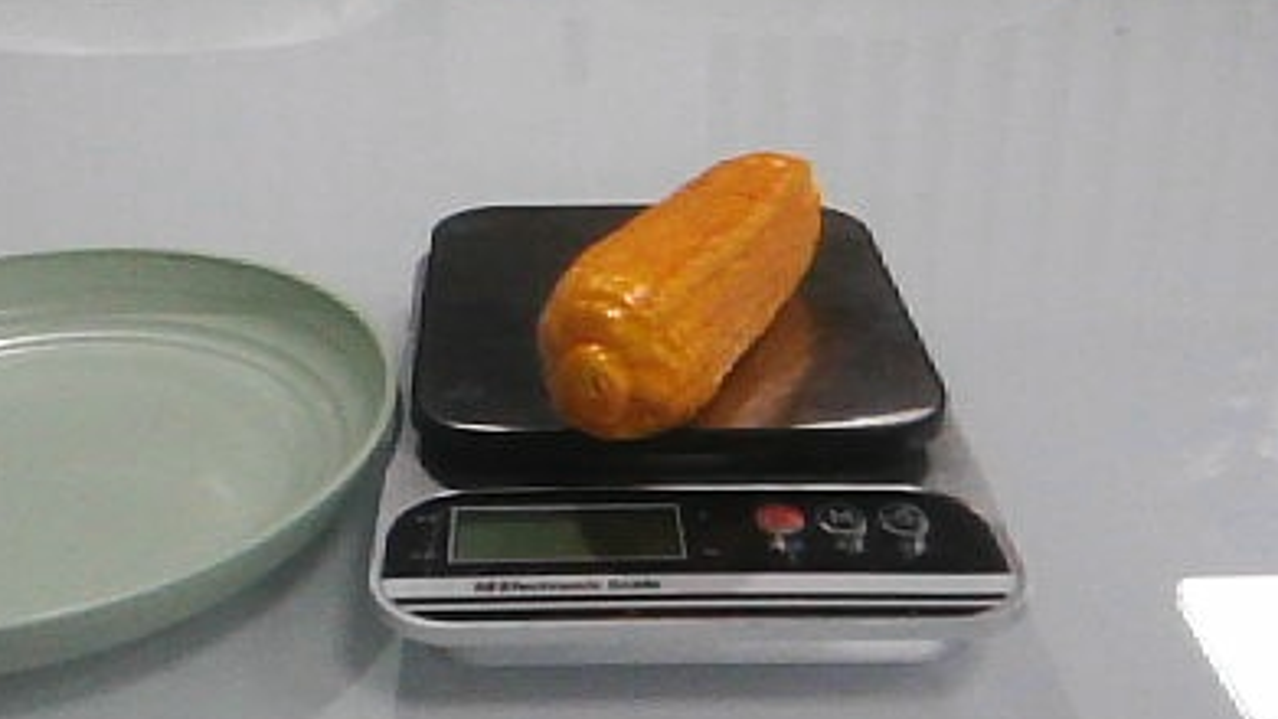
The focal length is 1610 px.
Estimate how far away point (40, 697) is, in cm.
36.5
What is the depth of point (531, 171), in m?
0.676
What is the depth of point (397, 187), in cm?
65.8
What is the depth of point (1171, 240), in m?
0.600
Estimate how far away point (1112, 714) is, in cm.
35.7
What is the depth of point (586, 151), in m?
0.698
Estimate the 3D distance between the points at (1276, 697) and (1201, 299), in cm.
21.5
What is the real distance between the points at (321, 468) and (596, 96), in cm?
36.4
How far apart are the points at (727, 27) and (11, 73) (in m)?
0.371
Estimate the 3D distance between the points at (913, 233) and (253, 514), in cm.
29.5
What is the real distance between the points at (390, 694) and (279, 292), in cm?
16.1
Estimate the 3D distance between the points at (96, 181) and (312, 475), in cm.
27.7
